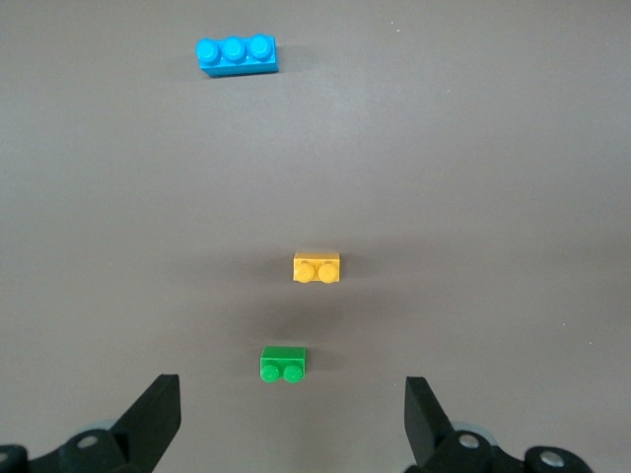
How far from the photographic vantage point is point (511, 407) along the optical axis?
1.939 ft

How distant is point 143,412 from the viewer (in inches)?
4.70

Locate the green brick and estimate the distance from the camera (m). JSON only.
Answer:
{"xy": [282, 366], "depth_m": 0.534}

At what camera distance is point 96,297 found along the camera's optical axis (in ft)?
1.819

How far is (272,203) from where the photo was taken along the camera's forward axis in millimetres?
531

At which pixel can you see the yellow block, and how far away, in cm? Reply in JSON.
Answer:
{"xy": [317, 268], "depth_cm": 50.9}

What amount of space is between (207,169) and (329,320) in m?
0.276

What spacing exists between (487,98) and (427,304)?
0.975 feet

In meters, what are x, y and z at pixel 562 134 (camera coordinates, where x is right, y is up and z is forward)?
(0.332, 0.145, 0.516)

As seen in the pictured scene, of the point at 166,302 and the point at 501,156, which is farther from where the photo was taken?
the point at 166,302

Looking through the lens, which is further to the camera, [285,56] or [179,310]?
[179,310]

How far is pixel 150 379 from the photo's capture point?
0.580 meters

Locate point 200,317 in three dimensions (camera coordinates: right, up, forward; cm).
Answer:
(-17.3, -11.3, 56.1)

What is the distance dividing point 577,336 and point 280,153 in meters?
0.516

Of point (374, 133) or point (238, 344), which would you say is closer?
point (374, 133)

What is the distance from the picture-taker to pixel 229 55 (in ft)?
1.486

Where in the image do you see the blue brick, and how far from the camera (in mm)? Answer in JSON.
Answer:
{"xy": [238, 53], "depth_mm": 451}

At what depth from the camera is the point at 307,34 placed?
1.611 ft

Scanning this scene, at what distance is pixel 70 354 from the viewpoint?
1.874ft

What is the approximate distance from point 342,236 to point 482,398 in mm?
338
